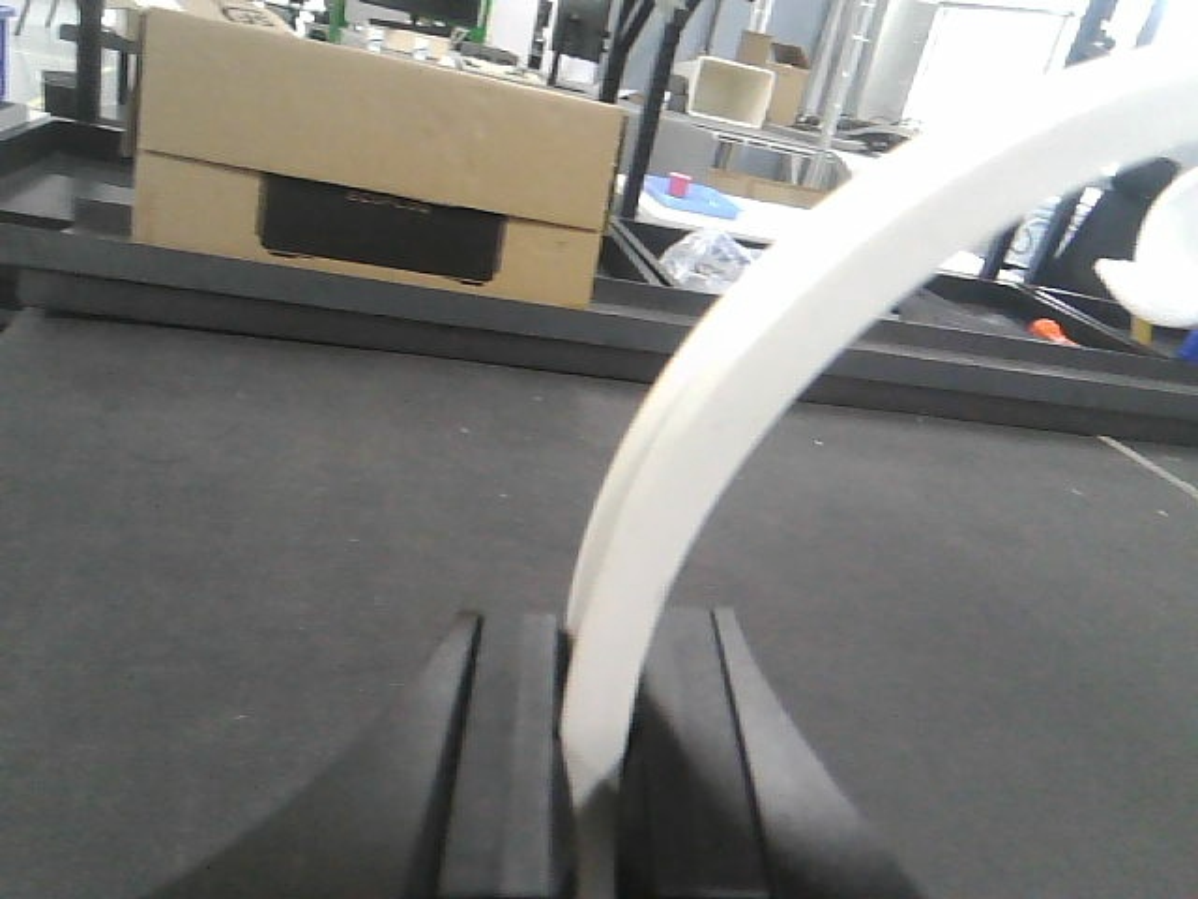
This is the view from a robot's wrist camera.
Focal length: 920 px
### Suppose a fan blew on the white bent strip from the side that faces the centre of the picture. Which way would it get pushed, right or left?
right

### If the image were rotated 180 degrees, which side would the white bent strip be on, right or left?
left

